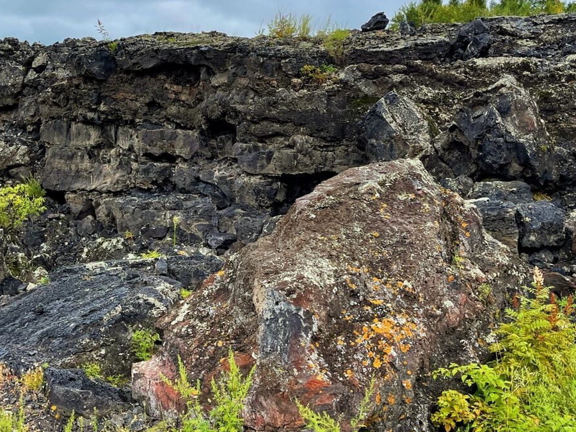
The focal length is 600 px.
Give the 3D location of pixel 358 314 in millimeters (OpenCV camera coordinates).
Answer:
(623, 869, 5523)

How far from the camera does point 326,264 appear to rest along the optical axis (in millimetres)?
5797

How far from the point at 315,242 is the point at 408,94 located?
7860 millimetres

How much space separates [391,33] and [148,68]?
6203mm

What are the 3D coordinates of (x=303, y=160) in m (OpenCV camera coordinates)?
(0.34, -1.29, 13.64)

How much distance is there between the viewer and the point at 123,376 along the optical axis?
715cm

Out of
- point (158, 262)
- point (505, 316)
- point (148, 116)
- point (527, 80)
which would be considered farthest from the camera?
point (148, 116)

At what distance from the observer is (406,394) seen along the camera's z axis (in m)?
5.15

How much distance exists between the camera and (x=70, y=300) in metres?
8.69

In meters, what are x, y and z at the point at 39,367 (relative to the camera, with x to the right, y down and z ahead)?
(-2.75, 1.66, 6.62)

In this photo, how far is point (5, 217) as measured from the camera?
13.3 m

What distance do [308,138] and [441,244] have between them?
749 centimetres

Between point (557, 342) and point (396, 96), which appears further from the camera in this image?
point (396, 96)

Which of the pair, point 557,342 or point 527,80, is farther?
point 527,80

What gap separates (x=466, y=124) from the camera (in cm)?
1219

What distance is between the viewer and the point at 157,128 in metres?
15.2

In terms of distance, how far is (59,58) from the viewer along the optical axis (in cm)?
1629

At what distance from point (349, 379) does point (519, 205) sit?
20.7 feet

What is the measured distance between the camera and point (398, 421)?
504 centimetres

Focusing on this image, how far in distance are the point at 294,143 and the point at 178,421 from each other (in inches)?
360

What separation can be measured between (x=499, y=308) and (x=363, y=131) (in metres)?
7.18

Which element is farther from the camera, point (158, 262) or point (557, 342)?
point (158, 262)

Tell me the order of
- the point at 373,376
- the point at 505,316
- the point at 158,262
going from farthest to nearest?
the point at 158,262 > the point at 505,316 > the point at 373,376
